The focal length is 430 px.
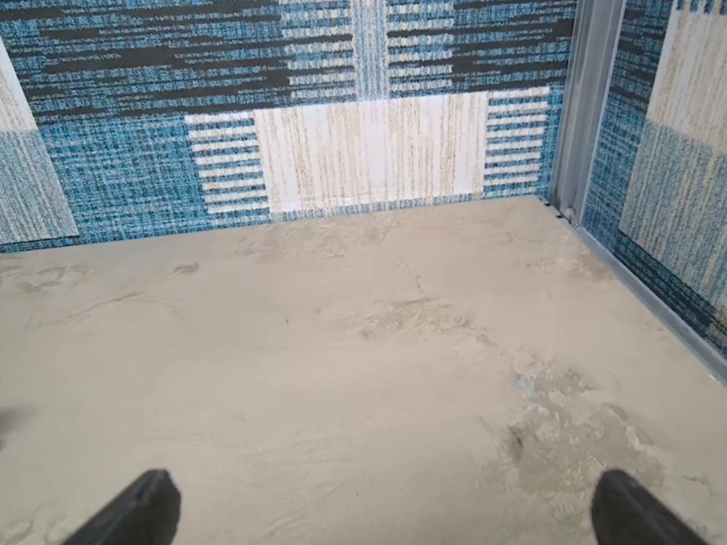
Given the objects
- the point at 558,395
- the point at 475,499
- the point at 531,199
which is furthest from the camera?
the point at 531,199

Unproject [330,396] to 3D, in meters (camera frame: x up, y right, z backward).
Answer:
(-0.073, -0.020, -0.282)

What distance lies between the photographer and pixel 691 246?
357 millimetres

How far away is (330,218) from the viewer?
471 millimetres

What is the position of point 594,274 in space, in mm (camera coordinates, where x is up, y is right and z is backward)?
(-1, 199, -364)

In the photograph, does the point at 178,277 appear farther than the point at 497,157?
No

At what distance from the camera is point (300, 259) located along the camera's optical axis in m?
0.411

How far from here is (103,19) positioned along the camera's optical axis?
404 mm

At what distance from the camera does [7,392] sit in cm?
30.6

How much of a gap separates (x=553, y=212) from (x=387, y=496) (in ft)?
1.144

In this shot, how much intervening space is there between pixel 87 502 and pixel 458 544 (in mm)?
191

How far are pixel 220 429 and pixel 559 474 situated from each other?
0.193m

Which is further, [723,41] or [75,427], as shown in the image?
[723,41]

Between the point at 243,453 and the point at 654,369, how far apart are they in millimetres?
262

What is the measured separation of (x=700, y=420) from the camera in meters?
0.245

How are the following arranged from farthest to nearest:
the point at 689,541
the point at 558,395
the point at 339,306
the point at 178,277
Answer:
the point at 178,277, the point at 339,306, the point at 558,395, the point at 689,541

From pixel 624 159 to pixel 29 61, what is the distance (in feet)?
1.917

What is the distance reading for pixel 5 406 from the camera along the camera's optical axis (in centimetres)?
29.6

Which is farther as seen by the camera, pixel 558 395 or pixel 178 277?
pixel 178 277

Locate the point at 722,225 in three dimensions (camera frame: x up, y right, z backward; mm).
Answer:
(35, 280, -323)

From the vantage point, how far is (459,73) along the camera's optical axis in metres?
0.452

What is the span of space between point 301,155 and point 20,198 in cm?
29.9

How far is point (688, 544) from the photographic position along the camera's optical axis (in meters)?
0.071
